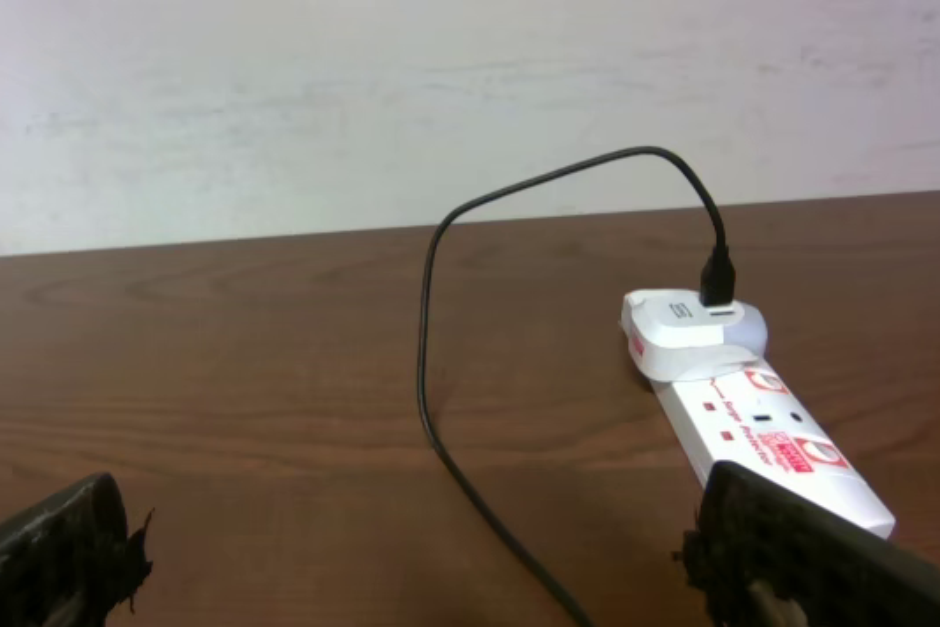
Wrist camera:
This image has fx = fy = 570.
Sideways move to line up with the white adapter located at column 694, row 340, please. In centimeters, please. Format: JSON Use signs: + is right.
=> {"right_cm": 16.1}
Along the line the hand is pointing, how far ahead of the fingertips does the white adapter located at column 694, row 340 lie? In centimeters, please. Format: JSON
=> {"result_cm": 21.0}
